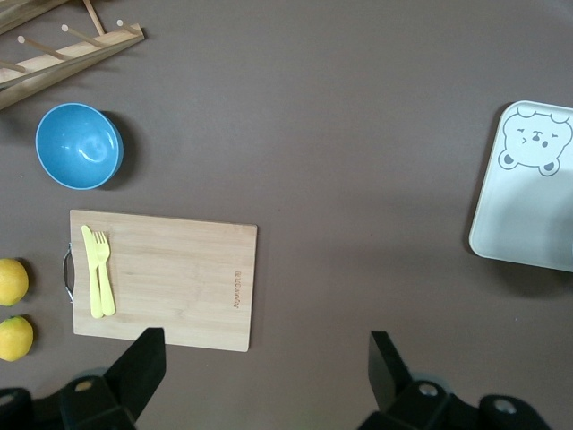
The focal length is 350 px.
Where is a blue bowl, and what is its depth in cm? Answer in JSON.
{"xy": [78, 142], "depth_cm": 57.8}
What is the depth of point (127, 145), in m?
0.595
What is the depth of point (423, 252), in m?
0.614
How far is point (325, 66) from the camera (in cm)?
56.5
